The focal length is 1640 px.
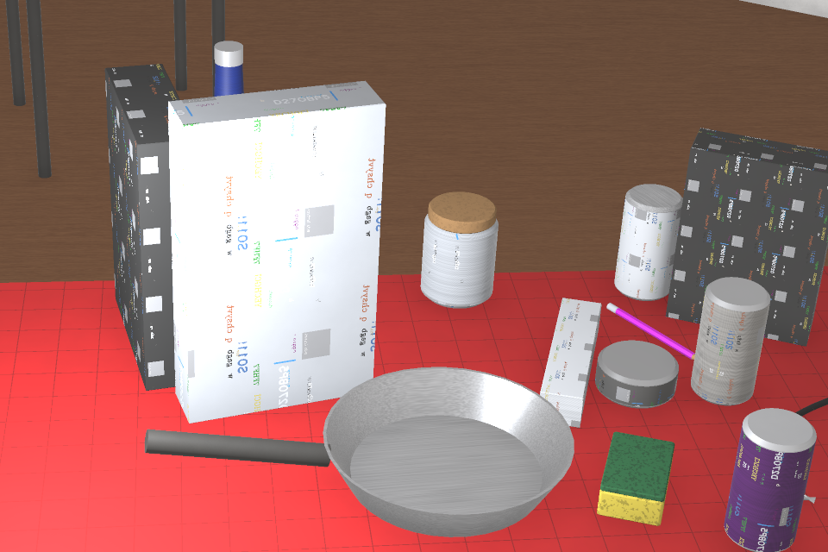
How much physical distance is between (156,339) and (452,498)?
347 millimetres

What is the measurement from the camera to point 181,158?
1502 mm

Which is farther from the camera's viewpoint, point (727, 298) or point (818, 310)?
point (818, 310)

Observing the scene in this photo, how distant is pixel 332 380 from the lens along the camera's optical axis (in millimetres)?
1680

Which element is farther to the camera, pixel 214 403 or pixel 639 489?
pixel 214 403

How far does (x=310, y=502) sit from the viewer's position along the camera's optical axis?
1.542m

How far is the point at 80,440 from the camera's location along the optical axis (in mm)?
1608

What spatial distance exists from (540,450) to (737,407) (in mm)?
240

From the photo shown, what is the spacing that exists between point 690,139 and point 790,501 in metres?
2.419

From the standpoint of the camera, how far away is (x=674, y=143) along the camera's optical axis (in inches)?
149.48

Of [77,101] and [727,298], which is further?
[77,101]

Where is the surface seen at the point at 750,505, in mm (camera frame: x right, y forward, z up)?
(305, 1487, -208)

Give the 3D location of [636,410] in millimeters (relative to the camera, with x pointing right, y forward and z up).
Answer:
(231, 1701, -140)

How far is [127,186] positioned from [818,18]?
3.295m

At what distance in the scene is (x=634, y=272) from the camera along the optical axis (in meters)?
1.879

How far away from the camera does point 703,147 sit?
1.766 metres

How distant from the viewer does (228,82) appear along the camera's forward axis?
171.6 cm
